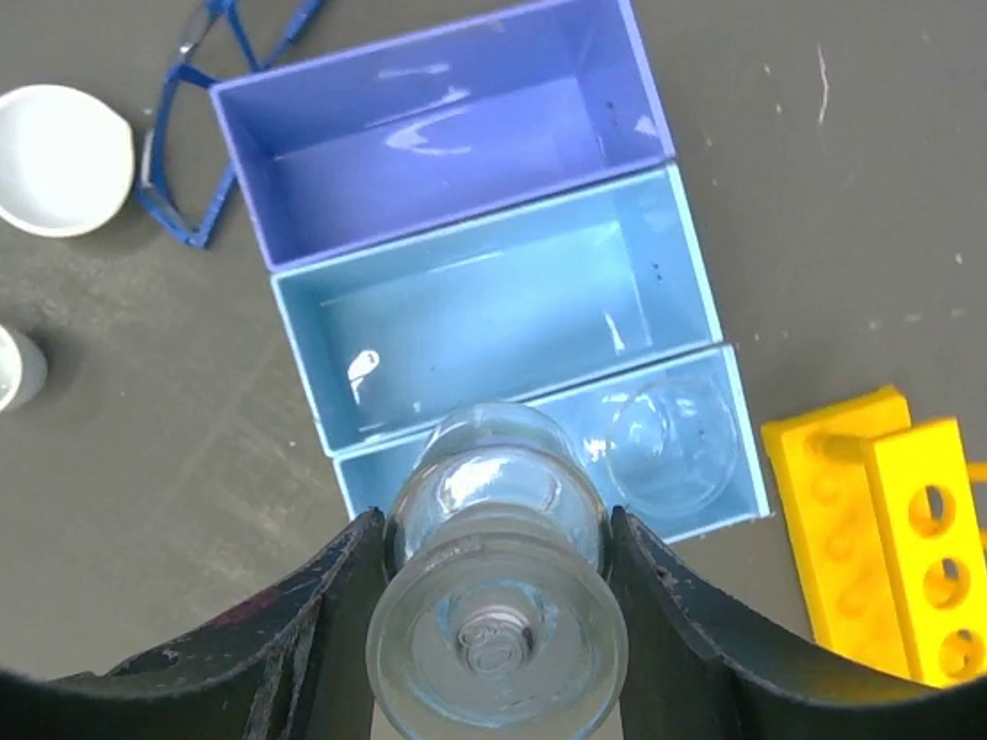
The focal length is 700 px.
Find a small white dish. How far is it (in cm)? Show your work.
Location: (50, 150)
Endpoints: (52, 86), (52, 236)
Size in pixels = 236 − 86 = 150 px
Real size ≈ 6.5 cm
Depth = focal length × real size / size in pixels = 700 × 6.5 / 150 = 30.3 cm
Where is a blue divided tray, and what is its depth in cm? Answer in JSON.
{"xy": [364, 147], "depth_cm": 33.6}
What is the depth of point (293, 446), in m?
0.342
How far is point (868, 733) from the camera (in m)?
0.045
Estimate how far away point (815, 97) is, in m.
0.366
